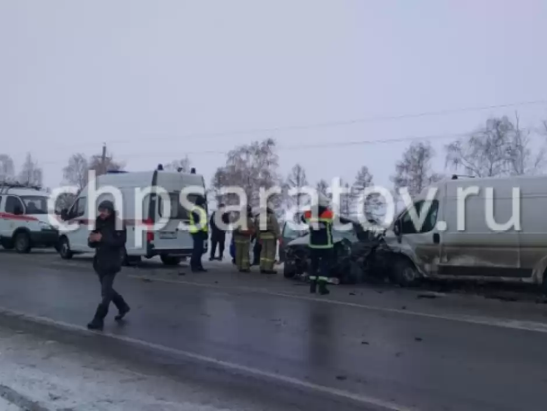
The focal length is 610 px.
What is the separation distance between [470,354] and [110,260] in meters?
4.85

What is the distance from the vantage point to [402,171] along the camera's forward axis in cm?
6233

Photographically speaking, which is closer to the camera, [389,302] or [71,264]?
[389,302]

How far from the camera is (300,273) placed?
14920mm

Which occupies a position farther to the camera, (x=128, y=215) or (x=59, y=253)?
(x=59, y=253)

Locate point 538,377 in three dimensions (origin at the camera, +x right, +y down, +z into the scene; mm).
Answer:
(2620, 1701, 6028)

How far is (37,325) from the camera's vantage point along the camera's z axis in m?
8.65

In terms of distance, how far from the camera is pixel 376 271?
14.0m

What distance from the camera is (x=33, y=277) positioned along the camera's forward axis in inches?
570

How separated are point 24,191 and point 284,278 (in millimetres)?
12714

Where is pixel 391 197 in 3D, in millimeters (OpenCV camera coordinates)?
(4127, -275, 21350)

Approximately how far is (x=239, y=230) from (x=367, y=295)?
17.9 ft

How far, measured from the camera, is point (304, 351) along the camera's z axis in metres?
7.18

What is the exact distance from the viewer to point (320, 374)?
618 centimetres

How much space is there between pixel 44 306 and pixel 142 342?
3.51 m

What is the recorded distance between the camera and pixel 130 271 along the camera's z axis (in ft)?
52.5

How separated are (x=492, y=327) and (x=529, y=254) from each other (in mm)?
3541

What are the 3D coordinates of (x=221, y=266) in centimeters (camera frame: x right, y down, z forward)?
(-156, 181, 1844)

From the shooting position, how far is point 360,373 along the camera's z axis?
20.4ft

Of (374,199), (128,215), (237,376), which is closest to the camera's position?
(237,376)

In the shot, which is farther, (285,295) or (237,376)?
(285,295)

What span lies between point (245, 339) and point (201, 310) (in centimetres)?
235

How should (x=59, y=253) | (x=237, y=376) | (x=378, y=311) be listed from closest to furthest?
(x=237, y=376) < (x=378, y=311) < (x=59, y=253)
